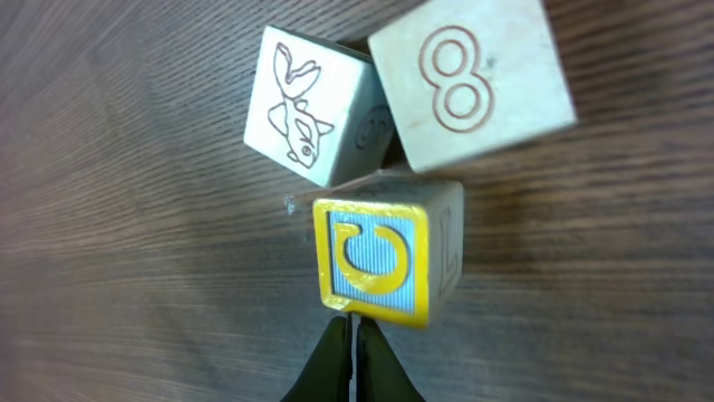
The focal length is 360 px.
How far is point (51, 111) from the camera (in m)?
0.21
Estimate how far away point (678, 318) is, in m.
0.08
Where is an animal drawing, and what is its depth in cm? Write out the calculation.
Position in the image: (293, 122)
Edges: (284, 45), (310, 167)
Size in the image = √((310 − 284)² + (167 − 45)²) = 125 px
Physical size ≈ 2.8 cm
Distance from the camera = focal length × physical size / size in the image = 360 × 2.8 / 125 = 8.1 cm
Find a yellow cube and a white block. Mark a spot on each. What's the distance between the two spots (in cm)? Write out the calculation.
Yellow cube: at (391, 223), depth ≈ 7.9 cm
White block: at (466, 60), depth ≈ 6.4 cm
Gap in the image plane ≈ 3.2 cm
Depth gap = 7.9 − 6.4 = 1.5 cm
Straight-line distance = √(gap in the image plane² + depth gap²) = √(3.2² + 1.5²) = 3.5 cm
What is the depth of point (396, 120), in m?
0.07
